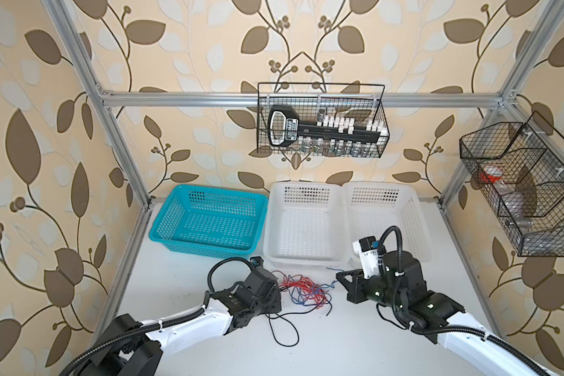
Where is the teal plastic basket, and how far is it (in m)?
(222, 222), 1.158 m
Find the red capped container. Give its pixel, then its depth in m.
(492, 174), 0.817 m
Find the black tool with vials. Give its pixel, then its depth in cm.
(325, 134), 85.8 cm
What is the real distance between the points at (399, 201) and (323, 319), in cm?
53.4
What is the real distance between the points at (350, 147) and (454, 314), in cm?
51.9
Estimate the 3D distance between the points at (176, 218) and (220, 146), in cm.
29.9
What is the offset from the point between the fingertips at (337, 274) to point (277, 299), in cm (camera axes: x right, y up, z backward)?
-15.3, -6.3, 0.9
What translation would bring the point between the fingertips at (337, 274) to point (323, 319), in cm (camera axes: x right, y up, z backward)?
-1.9, -14.7, -11.0
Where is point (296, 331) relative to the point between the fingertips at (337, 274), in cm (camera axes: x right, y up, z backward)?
-9.9, -17.6, -9.7
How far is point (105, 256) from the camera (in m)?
1.002
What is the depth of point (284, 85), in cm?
91.8
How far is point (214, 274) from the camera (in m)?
0.809
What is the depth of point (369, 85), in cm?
92.0
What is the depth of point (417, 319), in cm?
56.7
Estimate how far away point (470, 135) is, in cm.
84.8
